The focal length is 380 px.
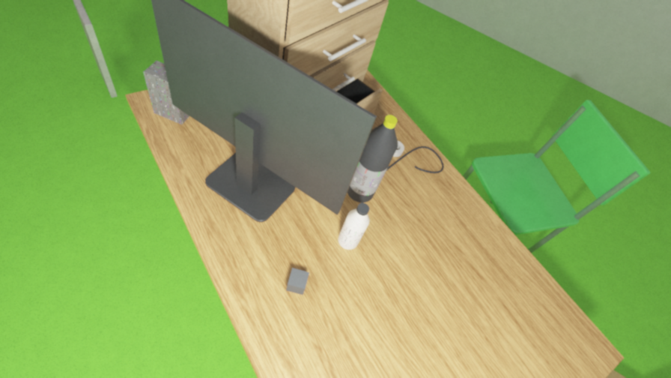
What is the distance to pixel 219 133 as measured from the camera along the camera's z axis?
101.6 centimetres

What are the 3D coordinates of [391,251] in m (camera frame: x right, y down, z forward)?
(0.158, 0.177, 1.083)

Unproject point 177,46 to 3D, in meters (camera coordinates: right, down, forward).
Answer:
(-0.361, -0.324, 0.872)

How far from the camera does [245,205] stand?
1.064 m

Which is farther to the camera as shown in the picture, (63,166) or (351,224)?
(63,166)

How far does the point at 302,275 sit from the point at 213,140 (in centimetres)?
52.6

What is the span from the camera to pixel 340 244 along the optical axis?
1.060 meters

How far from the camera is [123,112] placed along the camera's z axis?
2.262 meters

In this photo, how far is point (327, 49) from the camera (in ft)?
3.282

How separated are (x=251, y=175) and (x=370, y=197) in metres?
0.360

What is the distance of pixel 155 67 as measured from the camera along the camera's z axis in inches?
42.76

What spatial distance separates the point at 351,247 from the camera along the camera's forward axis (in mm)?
1049

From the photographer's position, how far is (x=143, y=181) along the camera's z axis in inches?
79.91

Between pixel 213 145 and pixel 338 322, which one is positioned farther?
pixel 213 145

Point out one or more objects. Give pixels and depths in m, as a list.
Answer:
- cube (297, 281): 0.934 m
- bottle (354, 226): 0.962 m

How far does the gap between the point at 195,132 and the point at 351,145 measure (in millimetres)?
638

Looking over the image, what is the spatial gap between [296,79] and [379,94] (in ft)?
1.972

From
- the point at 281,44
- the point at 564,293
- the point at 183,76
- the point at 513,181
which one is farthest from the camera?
the point at 513,181
